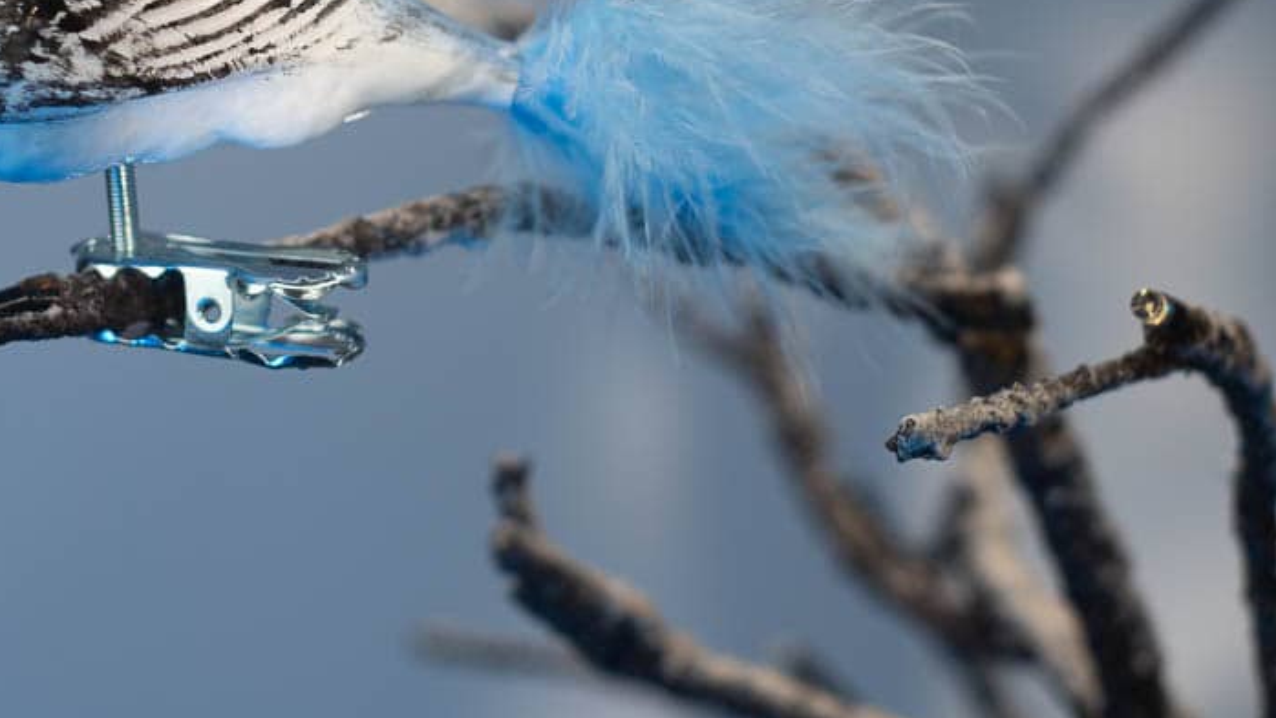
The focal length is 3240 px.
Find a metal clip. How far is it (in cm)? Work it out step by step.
Position in the image: (233, 291)
Edges: (83, 240), (364, 340)
Size in the image = √((364 − 83)² + (340 − 240)²) = 298 px
Actual size ≈ 3.3 cm
Distance = focal length × actual size ÷ size in the image = 3240 × 3.3 ÷ 298 = 35.9 cm
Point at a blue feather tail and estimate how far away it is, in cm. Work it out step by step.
Position in the image: (752, 112)
Edges: (510, 112), (982, 101)
Size in the image = √((982 − 510)² + (112 − 101)²) = 472 px
Actual size ≈ 5.5 cm
Distance = focal length × actual size ÷ size in the image = 3240 × 5.5 ÷ 472 = 37.8 cm
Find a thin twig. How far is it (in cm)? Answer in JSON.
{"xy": [350, 234], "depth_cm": 38.0}
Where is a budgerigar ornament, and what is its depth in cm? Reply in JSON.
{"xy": [287, 55], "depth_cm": 35.5}
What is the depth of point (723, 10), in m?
0.377
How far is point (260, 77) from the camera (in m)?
0.354
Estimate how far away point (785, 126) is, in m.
0.379
